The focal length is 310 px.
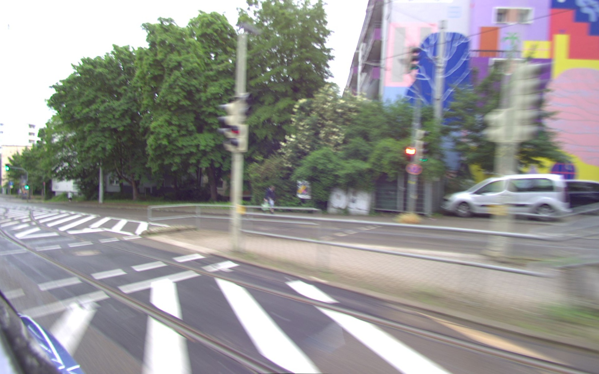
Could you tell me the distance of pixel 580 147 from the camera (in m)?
17.2

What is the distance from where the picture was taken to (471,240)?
7.80 meters

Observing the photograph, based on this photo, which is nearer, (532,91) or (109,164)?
(532,91)

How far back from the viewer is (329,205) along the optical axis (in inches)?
715

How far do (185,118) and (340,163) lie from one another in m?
15.4

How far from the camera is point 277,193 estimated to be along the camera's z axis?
19.1 m

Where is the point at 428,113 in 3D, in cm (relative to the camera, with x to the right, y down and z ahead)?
(672, -351, 1561)

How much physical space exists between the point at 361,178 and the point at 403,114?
3.85 m

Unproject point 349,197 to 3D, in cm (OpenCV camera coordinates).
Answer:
(288, 57, 1630)

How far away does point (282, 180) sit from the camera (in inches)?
749

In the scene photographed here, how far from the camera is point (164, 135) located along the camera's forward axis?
987 inches

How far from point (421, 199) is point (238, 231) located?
8.77 meters

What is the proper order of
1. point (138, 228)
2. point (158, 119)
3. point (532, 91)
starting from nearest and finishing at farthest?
1. point (532, 91)
2. point (138, 228)
3. point (158, 119)

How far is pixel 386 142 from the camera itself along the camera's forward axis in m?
14.6

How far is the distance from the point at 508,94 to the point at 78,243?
1082cm

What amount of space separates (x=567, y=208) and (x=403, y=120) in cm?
1092

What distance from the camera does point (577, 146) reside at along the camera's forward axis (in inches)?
678

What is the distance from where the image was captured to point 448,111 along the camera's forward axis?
1574 centimetres

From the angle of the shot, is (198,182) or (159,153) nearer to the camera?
(159,153)

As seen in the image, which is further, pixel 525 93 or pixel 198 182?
pixel 198 182

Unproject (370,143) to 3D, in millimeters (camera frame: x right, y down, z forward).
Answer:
(4119, -2260, 16901)

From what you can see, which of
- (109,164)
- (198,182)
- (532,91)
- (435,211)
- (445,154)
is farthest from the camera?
(198,182)

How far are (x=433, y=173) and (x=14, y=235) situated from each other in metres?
16.0
